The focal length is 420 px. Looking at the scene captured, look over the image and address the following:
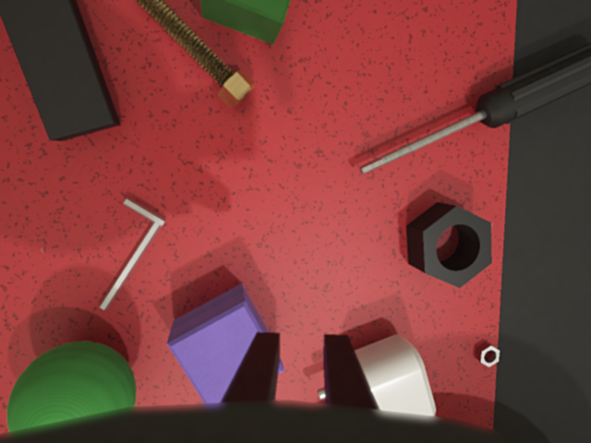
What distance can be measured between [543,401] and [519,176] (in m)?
0.123

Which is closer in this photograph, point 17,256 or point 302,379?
point 17,256

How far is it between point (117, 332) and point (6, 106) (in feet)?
0.324

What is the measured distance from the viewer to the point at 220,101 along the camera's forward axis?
171mm

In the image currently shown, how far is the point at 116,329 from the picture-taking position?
0.581 feet

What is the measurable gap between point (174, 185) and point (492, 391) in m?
0.189

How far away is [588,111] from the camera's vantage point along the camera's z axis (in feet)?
0.669

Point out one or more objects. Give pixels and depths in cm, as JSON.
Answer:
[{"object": "plug", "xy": [396, 377], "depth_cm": 17.5}, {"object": "block", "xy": [216, 341], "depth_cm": 15.9}, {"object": "nut", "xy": [466, 249], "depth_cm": 19.2}, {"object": "ball", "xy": [70, 386], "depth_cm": 14.0}, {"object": "screwdriver", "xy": [512, 100], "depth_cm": 17.6}, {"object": "bolt", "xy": [200, 53], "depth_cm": 15.9}]

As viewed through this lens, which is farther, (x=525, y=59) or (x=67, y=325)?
(x=525, y=59)

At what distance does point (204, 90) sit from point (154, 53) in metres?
0.023

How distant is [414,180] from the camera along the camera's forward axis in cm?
19.1

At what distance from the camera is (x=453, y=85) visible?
188 mm

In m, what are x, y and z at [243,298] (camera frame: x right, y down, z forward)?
(-0.020, 0.030, 0.163)

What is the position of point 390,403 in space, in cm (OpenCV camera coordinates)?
(4.0, 7.7, 17.6)

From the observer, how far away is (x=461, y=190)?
0.196 m

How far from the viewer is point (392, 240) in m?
0.194

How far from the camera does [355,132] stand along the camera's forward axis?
0.183 m
